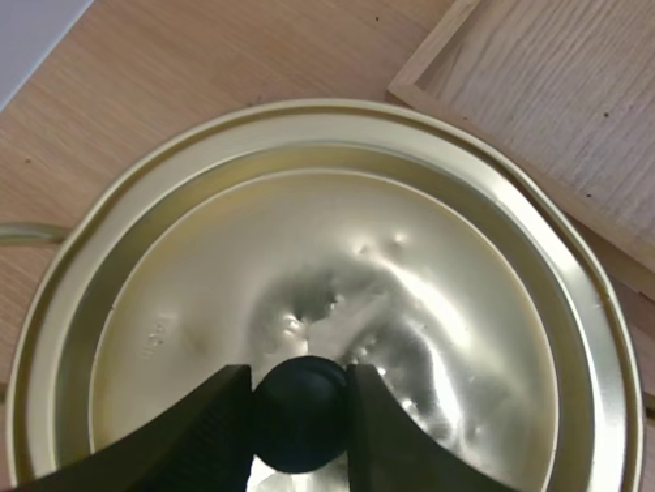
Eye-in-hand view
**What depth does the camera see the small black knob at (centimeters)? A rough figure will do. Just the number.**
12

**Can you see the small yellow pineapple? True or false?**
false

